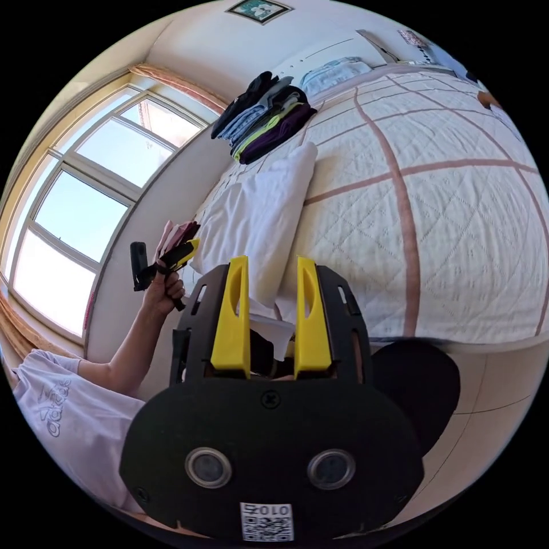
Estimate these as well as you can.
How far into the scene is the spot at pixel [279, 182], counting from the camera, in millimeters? Estimated at 213 millimeters.
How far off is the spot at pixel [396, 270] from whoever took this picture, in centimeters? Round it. It's roughly 11 centimeters from the lens.
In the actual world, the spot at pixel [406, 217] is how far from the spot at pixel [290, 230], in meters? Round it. 0.13 meters
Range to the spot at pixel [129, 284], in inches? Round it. I'd estimate 34 inches.
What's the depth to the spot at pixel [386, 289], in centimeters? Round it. 12 centimeters.
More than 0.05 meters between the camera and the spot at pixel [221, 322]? Yes
